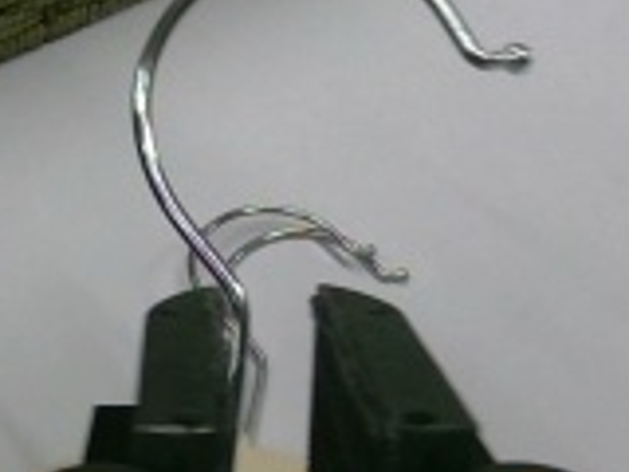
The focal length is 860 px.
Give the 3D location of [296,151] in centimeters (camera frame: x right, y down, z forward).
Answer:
(-0.7, -2.7, 28.0)

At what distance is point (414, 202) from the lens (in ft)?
0.875

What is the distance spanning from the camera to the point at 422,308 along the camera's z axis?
0.239m

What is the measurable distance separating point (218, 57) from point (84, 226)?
93 mm

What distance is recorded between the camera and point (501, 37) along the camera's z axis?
327mm

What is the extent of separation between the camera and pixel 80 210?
257 mm

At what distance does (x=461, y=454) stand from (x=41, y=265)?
187 mm

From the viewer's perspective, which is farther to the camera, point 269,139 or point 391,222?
point 269,139

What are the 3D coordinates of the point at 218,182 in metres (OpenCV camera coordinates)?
(-0.031, -0.016, 0.268)

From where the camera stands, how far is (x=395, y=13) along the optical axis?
1.098 ft

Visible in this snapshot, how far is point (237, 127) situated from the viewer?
0.287 m

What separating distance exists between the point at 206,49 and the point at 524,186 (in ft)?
0.405

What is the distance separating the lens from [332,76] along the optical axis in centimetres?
30.7

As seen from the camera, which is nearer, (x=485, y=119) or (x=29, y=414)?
(x=29, y=414)

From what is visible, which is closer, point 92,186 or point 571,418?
point 571,418

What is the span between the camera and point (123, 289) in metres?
0.237

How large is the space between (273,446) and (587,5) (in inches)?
8.73

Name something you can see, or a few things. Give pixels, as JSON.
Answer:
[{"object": "raised wire hook", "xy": [147, 100]}]
